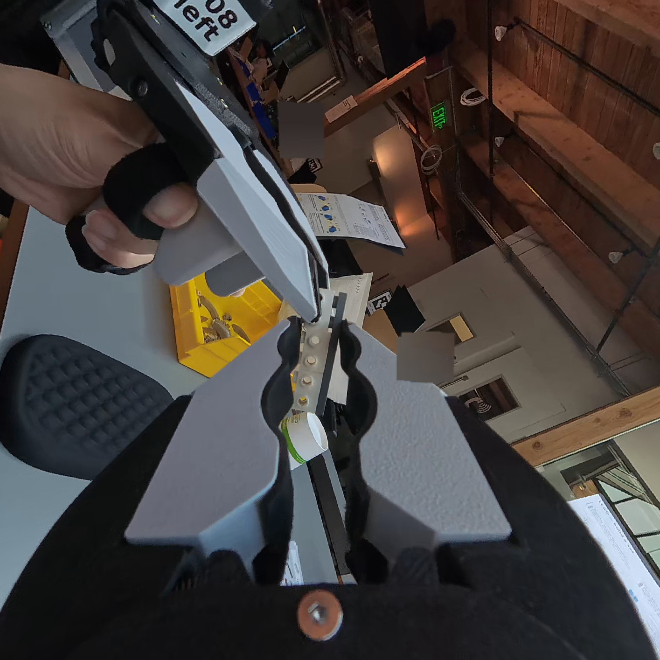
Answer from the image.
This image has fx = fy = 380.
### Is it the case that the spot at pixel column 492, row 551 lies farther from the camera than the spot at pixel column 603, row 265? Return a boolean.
false

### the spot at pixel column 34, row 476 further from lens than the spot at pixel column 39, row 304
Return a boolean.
false

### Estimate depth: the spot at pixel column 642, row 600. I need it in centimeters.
60.2 centimetres

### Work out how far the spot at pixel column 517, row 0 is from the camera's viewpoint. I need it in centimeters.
385.9 centimetres

